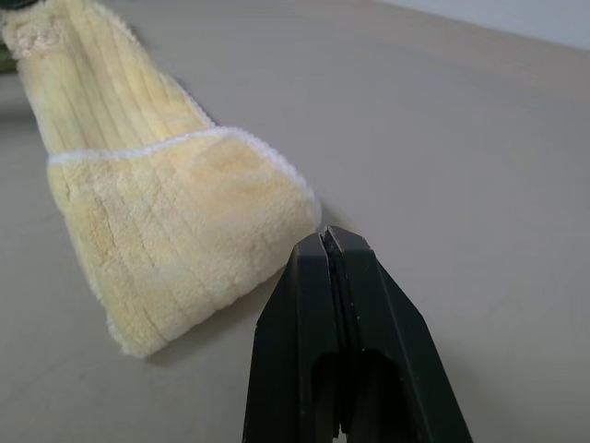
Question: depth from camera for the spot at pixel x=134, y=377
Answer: 0.146 m

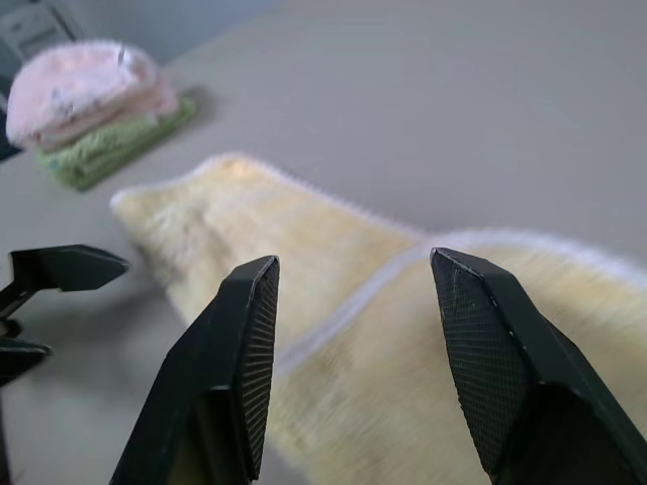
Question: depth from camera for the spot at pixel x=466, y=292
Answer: 0.082 m

